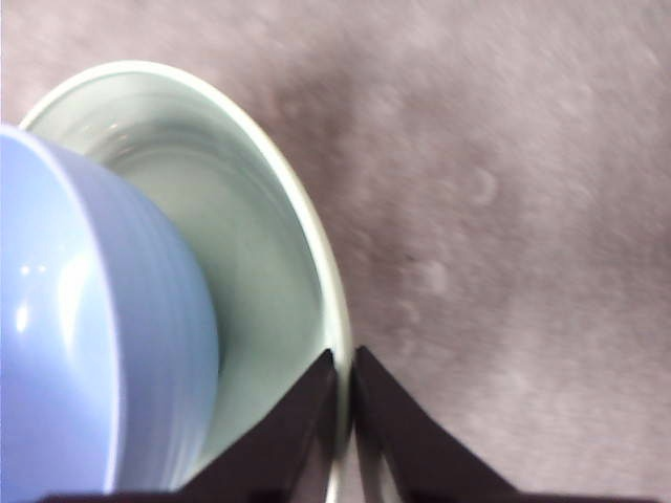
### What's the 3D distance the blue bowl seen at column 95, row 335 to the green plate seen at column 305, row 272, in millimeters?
I'd say 90 millimeters.

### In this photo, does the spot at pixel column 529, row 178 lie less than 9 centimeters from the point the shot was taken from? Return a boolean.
False

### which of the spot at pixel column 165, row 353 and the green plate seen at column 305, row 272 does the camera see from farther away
That would be the green plate seen at column 305, row 272.

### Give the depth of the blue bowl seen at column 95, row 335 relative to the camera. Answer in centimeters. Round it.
Close to 18 centimeters.

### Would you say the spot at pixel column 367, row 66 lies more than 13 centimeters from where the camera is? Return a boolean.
True

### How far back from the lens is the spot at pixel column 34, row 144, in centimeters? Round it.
Roughly 13 centimeters.

